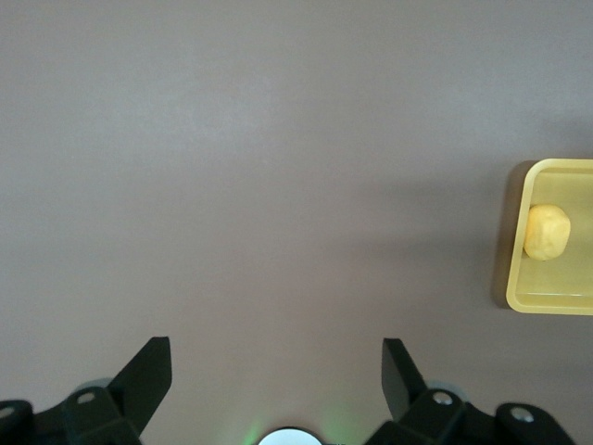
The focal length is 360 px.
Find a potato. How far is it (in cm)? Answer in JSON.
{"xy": [547, 232], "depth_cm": 56.2}
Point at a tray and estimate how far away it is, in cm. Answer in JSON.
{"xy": [557, 301], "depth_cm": 61.6}
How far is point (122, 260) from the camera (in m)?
0.645
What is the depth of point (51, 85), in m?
0.586
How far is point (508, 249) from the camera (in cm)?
61.0
